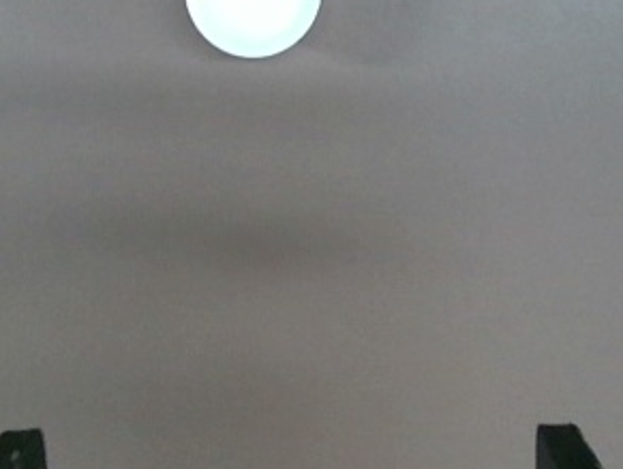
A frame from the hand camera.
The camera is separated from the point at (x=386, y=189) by fifty-five centimetres.
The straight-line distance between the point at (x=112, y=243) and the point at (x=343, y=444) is twenty-one centimetres.
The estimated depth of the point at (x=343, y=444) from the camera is sixty centimetres.
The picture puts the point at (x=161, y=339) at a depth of sixty centimetres.
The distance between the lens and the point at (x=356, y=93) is fifty-three centimetres.
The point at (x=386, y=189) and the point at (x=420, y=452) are nineteen centimetres apart.
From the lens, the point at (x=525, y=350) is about fifty-six centimetres away.
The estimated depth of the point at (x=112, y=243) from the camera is fifty-eight centimetres.
